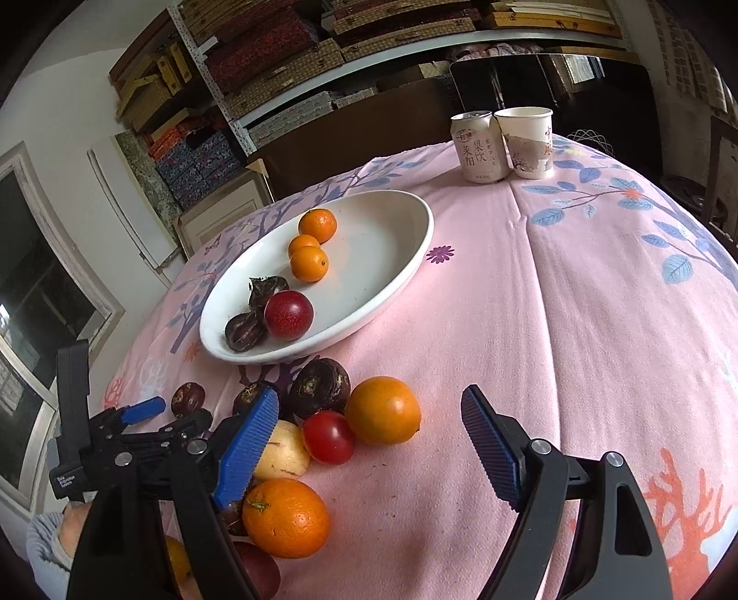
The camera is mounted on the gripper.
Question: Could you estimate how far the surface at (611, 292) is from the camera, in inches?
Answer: ~5.5 in.

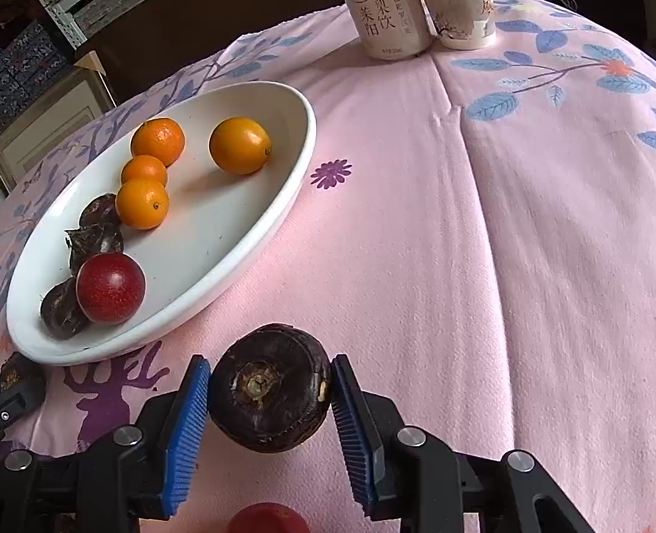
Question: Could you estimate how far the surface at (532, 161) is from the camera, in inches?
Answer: ~6.7 in.

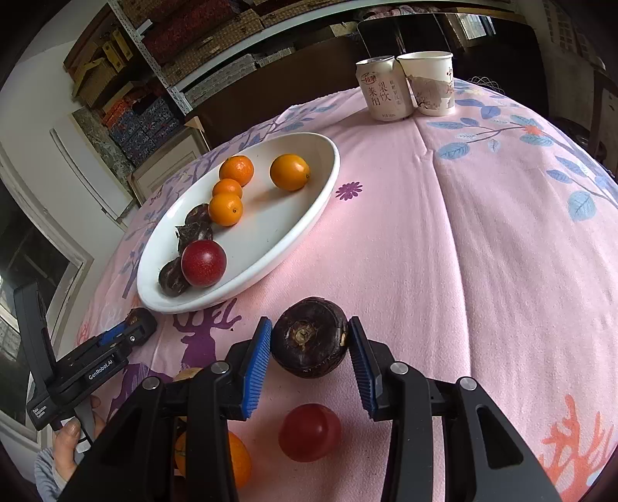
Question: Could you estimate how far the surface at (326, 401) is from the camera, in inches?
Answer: ~4.4 in.

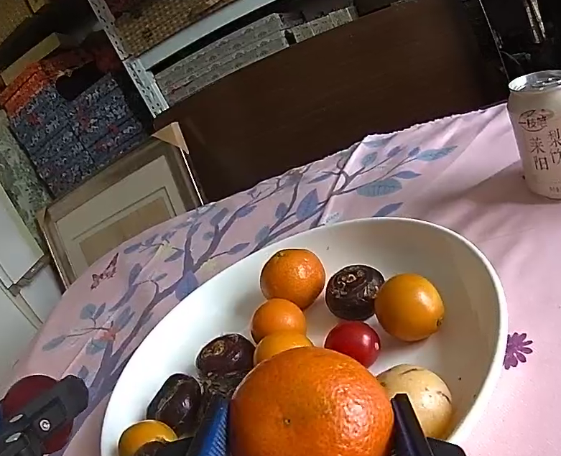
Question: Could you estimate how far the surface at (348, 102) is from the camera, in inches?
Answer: ~43.0 in.

